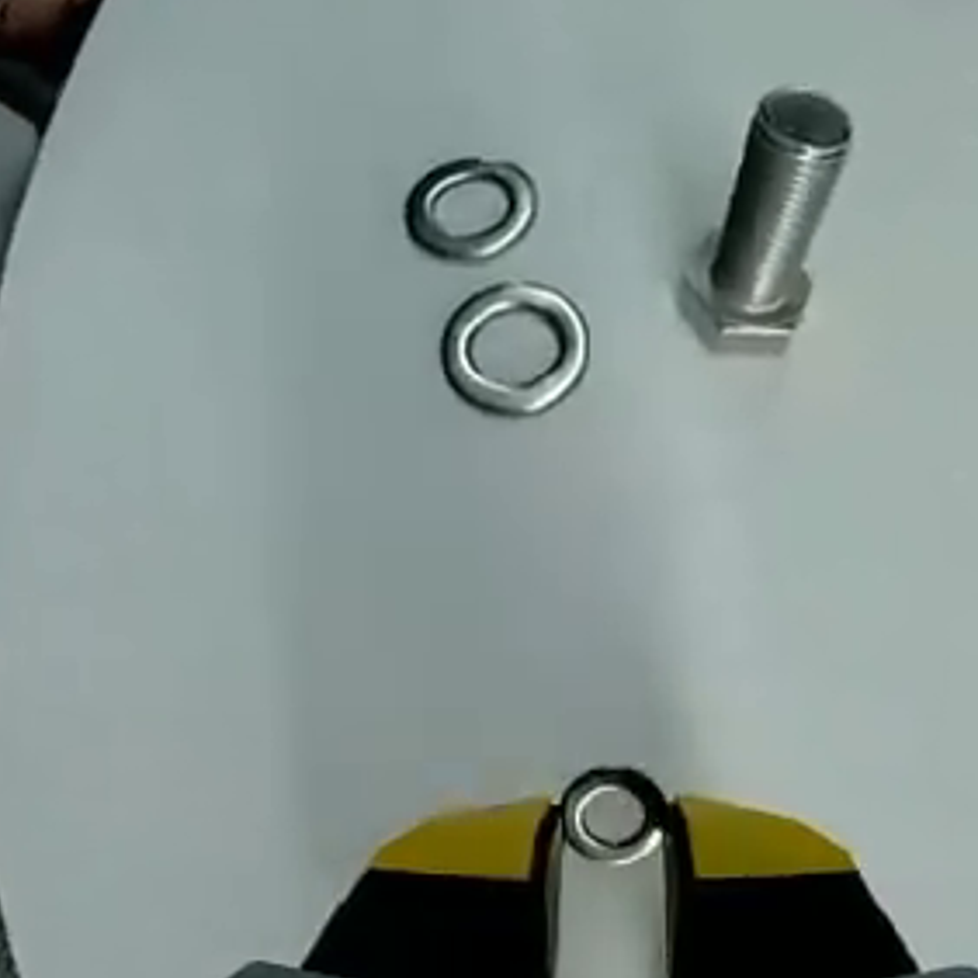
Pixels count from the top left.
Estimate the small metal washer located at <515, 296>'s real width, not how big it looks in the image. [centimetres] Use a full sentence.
From the image, the width of the small metal washer located at <515, 296> is estimated at 3.6 cm.
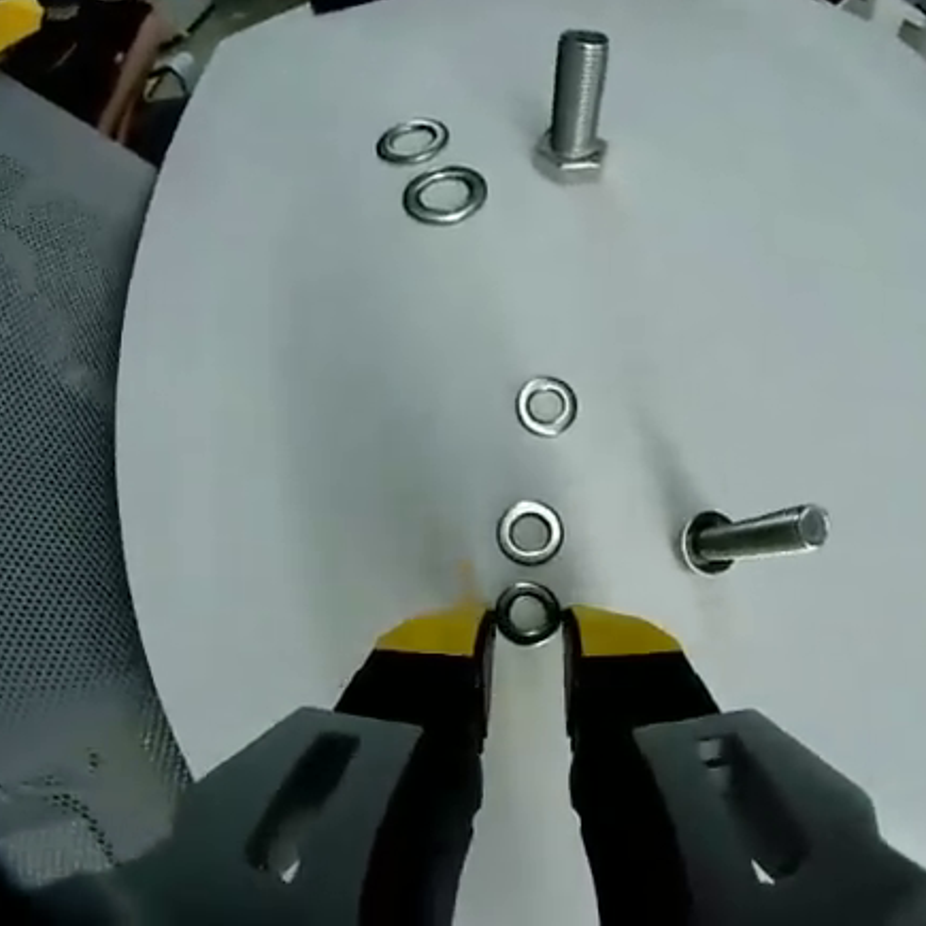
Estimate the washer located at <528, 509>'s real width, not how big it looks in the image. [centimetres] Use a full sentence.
From the image, the width of the washer located at <528, 509> is estimated at 1.9 cm.
